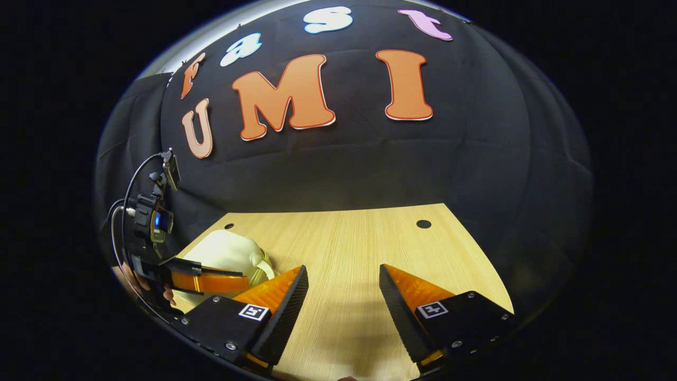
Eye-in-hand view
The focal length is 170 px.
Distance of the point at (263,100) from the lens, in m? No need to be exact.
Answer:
0.44 m.
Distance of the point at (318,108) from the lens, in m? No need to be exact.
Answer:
0.45 m.
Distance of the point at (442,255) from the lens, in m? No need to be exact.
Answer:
0.39 m.
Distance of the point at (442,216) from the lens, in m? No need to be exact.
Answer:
0.56 m.
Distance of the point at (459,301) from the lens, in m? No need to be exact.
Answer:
0.06 m.
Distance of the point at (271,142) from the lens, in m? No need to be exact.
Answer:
0.53 m.
